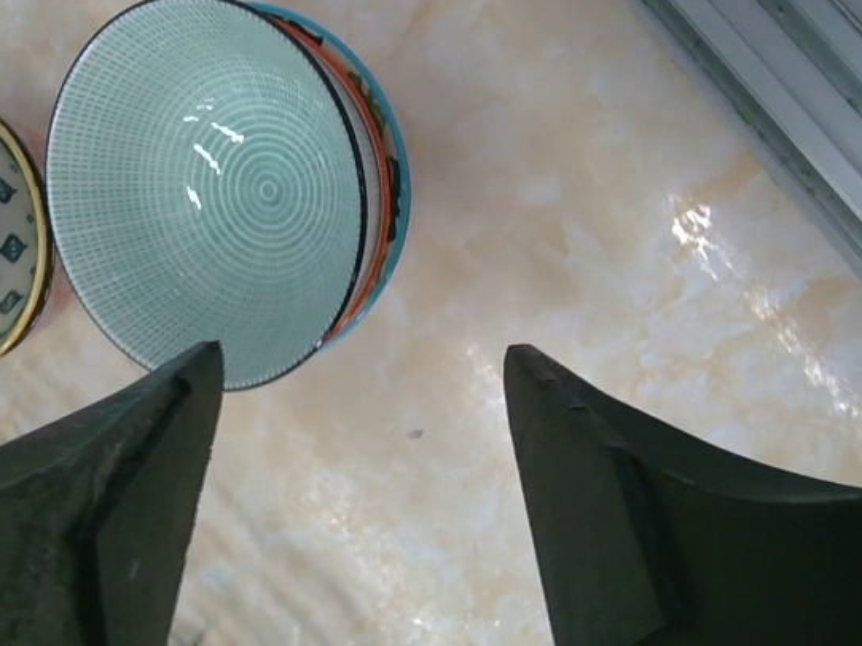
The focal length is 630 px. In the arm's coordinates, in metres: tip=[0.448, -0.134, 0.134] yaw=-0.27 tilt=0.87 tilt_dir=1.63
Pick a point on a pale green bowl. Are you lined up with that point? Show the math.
Pale green bowl: pixel (209, 203)
Where the gripper would land if lowered straight down: (465, 301)
Offset right in the picture ≈ -0.079 m
Offset up in the picture ≈ 0.037 m
Picture right, in the arm's axes = (cos(yaw), sin(yaw)) = (cos(-0.27), sin(-0.27)) = (0.964, -0.267)
Picture up, in the arm's axes = (-sin(yaw), cos(yaw)) = (0.267, 0.964)
Move = offset right * picture right + offset up * picture up = -0.079 * (0.964, -0.267) + 0.037 * (0.267, 0.964) = (-0.066, 0.057) m
Target = tip + move = (0.448, -0.134) + (-0.066, 0.057) = (0.382, -0.077) m
Length of the move = sqrt((-0.066)^2 + 0.057^2) = 0.087 m
Lined up (within 0.02 m)? 0.087 >= 0.02, so no
